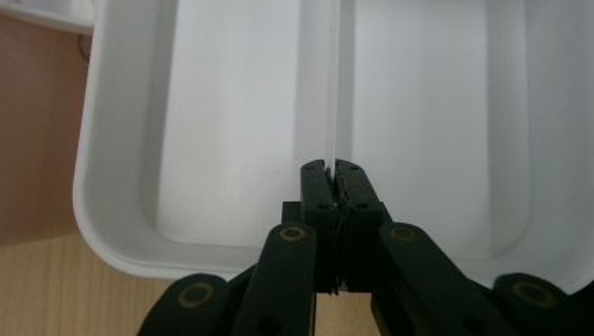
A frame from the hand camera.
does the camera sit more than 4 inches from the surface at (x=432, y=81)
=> Yes
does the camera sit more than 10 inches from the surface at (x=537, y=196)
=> No
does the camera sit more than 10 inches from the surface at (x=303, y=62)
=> No
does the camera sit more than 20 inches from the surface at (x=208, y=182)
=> No
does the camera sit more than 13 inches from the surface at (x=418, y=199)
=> No
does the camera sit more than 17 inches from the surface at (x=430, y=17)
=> No
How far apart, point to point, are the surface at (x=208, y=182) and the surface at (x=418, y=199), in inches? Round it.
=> 5
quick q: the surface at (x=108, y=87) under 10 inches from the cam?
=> Yes
